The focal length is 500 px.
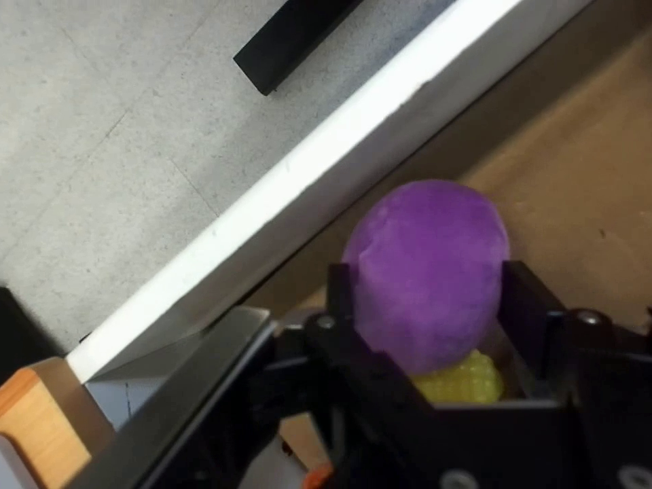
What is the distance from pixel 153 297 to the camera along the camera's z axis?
165 millimetres

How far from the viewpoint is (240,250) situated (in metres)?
0.16

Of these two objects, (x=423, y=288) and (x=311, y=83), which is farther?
(x=311, y=83)

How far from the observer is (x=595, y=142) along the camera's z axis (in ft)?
0.60

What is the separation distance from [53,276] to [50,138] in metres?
0.23

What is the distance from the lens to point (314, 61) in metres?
0.69

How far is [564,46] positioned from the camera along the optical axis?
0.606 ft

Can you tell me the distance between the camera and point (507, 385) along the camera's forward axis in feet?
0.63

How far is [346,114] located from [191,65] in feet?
2.29

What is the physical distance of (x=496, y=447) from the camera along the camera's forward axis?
0.08 metres

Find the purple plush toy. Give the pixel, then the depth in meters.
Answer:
(428,265), 0.153 meters

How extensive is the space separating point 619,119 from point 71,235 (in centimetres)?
87.0

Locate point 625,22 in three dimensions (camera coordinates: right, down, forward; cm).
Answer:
(11.0, -8.1, 17.8)

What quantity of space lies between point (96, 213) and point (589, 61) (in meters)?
0.81

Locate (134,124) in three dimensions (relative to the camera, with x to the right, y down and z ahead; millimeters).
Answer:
(-302, -190, 806)

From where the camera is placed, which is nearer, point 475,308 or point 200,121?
point 475,308

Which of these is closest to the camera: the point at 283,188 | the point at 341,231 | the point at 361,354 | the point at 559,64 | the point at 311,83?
the point at 361,354

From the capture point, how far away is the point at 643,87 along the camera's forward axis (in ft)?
0.58
